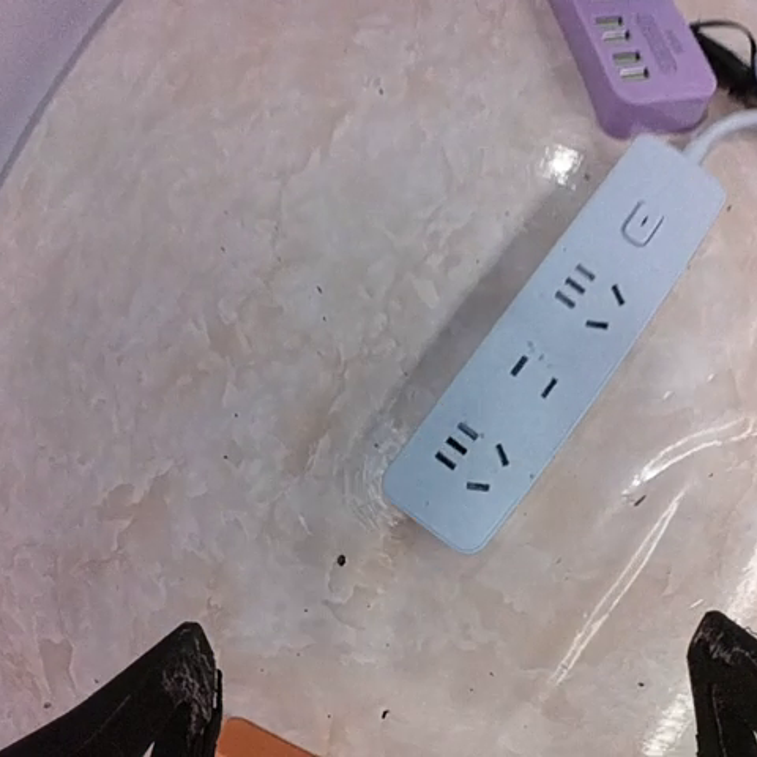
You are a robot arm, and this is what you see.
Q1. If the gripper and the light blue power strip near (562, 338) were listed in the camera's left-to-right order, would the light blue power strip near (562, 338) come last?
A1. Yes.

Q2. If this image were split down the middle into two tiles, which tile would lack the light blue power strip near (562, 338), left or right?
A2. Left.

